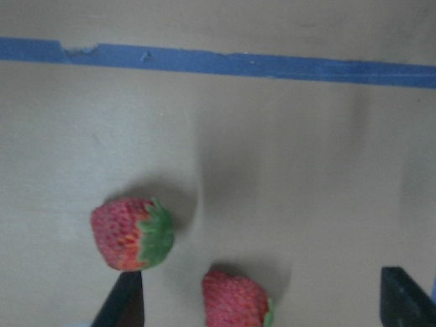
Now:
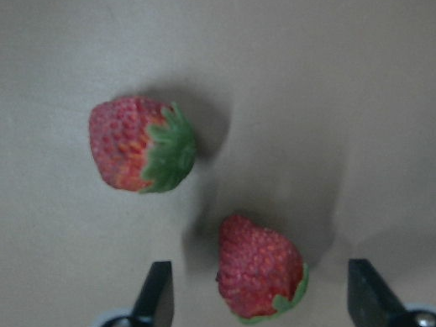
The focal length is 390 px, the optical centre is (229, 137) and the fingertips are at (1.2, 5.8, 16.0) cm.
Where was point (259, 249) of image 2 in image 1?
[233, 295]
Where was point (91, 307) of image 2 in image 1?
out of view
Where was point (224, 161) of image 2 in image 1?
[197, 230]
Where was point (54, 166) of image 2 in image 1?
[64, 259]
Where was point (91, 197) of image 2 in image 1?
[97, 278]
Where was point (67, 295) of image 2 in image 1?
out of view
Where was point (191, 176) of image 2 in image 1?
[174, 247]
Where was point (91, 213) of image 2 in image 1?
[98, 290]
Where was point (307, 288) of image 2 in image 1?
[274, 317]
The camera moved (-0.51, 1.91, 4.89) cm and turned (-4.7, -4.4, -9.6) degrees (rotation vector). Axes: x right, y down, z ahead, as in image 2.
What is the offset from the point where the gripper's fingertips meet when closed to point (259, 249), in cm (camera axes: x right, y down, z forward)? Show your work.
Same point in image 1: (233, 295)
Lens distortion: small
Without the rotation = (233, 295) rotated by (4.7, 4.4, 9.6) degrees = (239, 260)
Parallax in x = 239 - 259 = -20 px
Pixels from centre = 239 - 229 = 10 px
Depth = (focal length * move right - pixels from centre * move ahead) / parallax = (390 * (-0.51) - 10 * 4.89) / (-20) = (-198.9 - 48.9) / (-20) = -247.8 / (-20) = 12.4 cm
Right of the camera = (x - centre x) * depth / focal length = (259 - 229) * 12.4 / 390 = 1.0 cm
Down from the camera = (y - centre y) * depth / focal length = (249 - 137) * 12.4 / 390 = 3.6 cm
Offset = (right, down, depth) - fingertips = (1.0, 3.6, 12.4) - (1.2, 5.8, 16.0) = (-0.2, -2.2, -3.6) cm
Would closing now pinch that exact spot? no
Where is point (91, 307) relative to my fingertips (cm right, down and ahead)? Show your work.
Same point in image 1: out of view, so can't triangulate
Depth by eye ~ 16.8 cm
Right of the camera = (x - centre x) * depth / focal length = (91 - 229) * 16.8 / 390 = -5.9 cm
Down from the camera = (y - centre y) * depth / focal length = (307 - 137) * 16.8 / 390 = 7.3 cm
Offset = (right, down, depth) - fingertips = (-5.9, 7.3, 16.8) - (1.2, 5.8, 16.0) = (-7.1, 1.5, 0.8) cm
Would closing now pinch that exact spot? no
